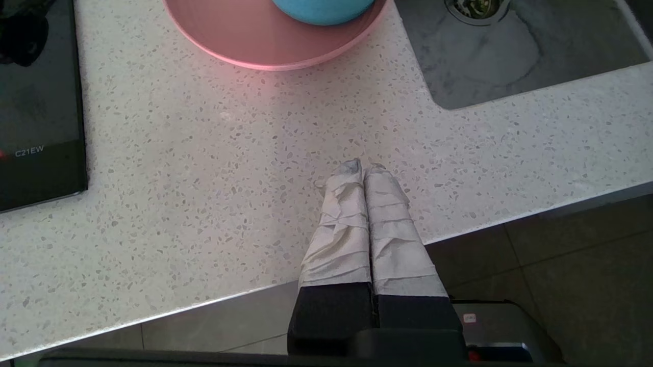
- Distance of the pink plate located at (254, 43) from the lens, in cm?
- Roughly 29 centimeters.
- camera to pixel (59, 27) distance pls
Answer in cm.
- Roughly 30 centimeters.
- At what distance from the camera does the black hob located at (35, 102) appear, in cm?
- Roughly 28 centimeters.
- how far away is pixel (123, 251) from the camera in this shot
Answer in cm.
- Roughly 25 centimeters.
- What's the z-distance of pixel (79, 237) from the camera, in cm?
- Roughly 25 centimeters.
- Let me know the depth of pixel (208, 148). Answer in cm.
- Roughly 27 centimeters.
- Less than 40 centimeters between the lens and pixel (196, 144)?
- Yes.
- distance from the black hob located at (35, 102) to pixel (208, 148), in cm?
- Roughly 16 centimeters.
